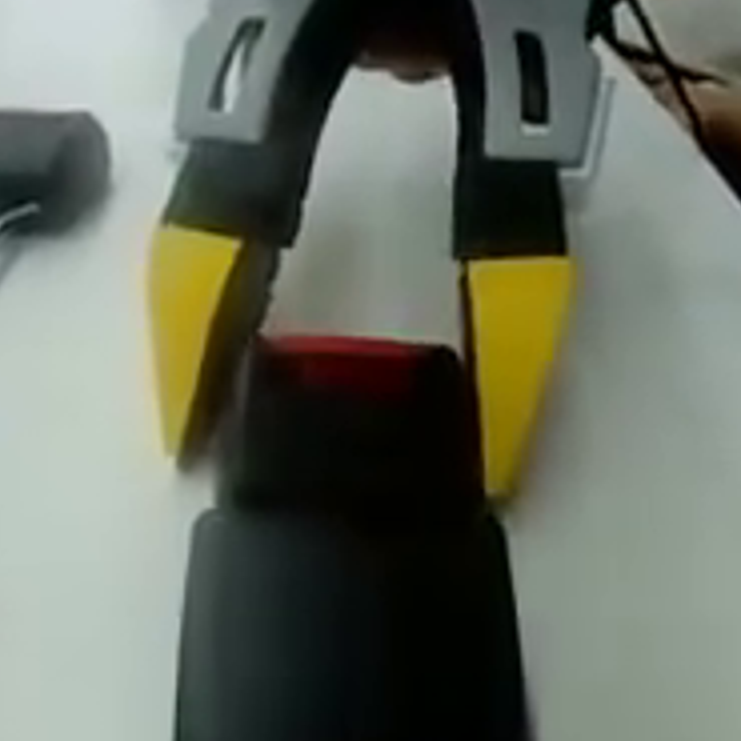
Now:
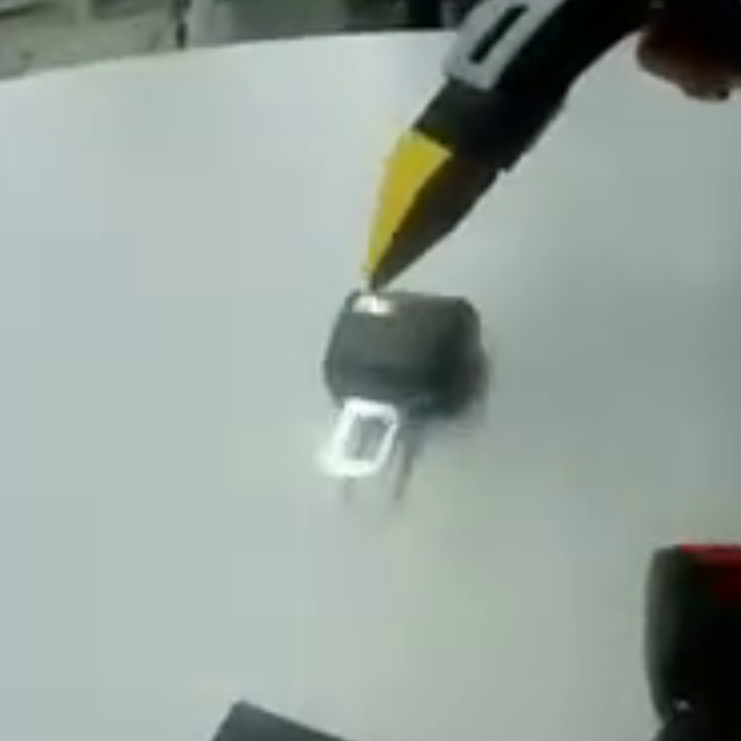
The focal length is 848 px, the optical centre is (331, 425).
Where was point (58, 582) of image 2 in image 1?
out of view
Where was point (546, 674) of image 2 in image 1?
[108, 497]
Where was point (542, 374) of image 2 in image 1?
hidden
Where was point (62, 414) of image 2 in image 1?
out of view
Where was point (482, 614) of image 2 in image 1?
[43, 430]
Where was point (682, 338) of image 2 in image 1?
[350, 176]
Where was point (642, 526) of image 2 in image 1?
hidden
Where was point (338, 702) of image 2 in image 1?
out of view
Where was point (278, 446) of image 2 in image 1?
out of view
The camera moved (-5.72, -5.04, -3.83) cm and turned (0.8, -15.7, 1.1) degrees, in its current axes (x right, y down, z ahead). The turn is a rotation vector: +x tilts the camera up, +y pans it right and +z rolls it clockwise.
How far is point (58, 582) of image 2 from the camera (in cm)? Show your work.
In image 1: out of view, so can't triangulate
Depth by eye ≈ 26.8 cm
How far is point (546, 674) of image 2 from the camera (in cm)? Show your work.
In image 1: (108, 497)
Lens distortion: too large to triangulate
Depth by eye ≈ 22.2 cm
